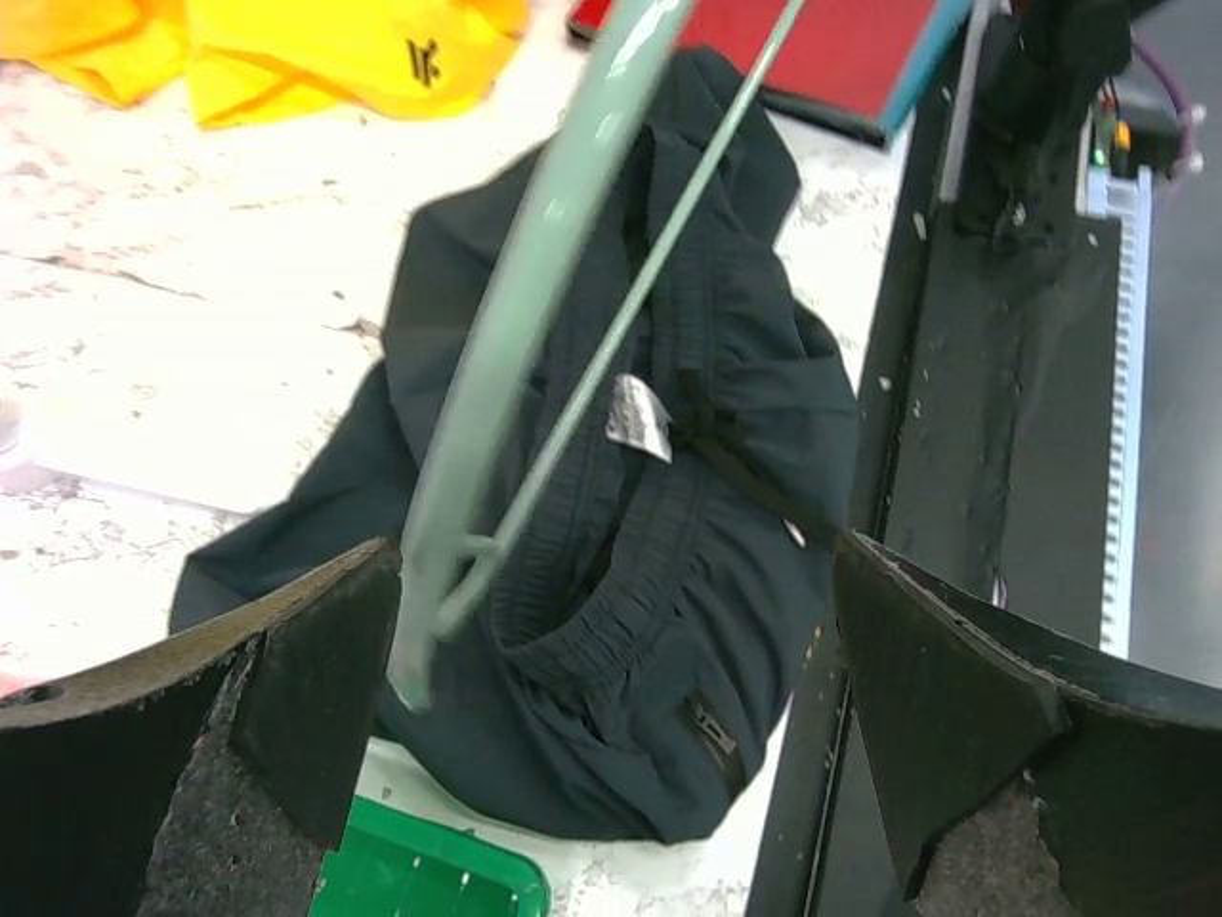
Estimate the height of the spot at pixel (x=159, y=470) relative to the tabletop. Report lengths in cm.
1.7 cm
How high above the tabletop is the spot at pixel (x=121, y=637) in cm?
0.0 cm
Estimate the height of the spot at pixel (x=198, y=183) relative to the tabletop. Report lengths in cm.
0.0 cm
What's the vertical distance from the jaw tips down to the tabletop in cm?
25.5 cm
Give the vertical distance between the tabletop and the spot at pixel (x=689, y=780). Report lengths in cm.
3.8 cm
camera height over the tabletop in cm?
40.0 cm
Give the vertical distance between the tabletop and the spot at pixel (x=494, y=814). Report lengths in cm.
2.1 cm
